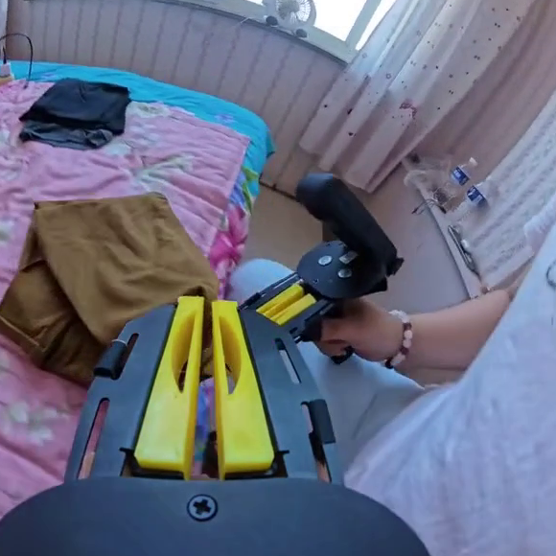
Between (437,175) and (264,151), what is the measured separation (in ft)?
2.906

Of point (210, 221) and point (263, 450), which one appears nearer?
point (263, 450)

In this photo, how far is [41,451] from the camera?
166 millimetres

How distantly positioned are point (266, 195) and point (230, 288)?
1433 millimetres

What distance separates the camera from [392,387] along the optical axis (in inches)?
13.59

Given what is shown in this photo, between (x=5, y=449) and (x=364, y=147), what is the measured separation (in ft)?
5.529

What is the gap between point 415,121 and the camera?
1220 millimetres

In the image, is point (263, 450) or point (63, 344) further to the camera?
point (63, 344)

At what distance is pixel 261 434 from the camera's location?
0.065m

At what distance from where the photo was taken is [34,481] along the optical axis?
5.67 inches

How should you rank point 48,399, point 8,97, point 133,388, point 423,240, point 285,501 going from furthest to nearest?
point 423,240, point 8,97, point 48,399, point 133,388, point 285,501

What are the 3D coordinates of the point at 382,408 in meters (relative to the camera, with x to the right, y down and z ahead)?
(0.145, 0.165, 0.322)

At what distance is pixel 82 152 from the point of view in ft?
1.410

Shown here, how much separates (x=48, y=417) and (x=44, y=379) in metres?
0.045

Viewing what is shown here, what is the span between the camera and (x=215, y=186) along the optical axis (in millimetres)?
543

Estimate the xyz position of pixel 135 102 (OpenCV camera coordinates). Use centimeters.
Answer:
(-40.4, -56.0, 65.7)

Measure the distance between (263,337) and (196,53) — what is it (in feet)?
5.447

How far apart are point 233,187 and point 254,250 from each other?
0.876 meters

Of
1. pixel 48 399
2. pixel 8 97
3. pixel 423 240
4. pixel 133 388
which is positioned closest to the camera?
pixel 133 388

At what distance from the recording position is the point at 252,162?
71.3 centimetres

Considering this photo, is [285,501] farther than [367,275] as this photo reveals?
No

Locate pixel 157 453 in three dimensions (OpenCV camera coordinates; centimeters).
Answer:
(-2.8, 4.4, 5.3)

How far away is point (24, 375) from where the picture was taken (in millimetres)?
196
